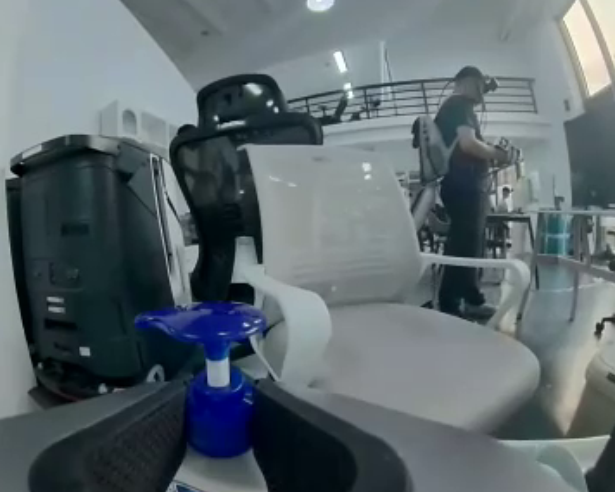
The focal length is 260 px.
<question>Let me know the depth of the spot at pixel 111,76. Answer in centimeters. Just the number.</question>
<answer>177.2</answer>
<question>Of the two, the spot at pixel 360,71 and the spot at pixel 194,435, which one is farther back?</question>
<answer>spot at pixel 360,71</answer>
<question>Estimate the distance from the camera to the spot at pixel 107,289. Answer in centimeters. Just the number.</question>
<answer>69.4</answer>
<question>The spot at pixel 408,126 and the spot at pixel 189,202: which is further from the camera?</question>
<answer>spot at pixel 408,126</answer>
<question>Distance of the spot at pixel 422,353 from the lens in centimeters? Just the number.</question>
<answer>46.0</answer>
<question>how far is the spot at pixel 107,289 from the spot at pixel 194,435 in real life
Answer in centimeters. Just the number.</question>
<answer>87.4</answer>
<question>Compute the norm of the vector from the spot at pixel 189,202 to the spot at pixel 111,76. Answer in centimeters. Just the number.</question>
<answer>223.2</answer>
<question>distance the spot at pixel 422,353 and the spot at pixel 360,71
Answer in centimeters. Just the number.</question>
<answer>657.8</answer>
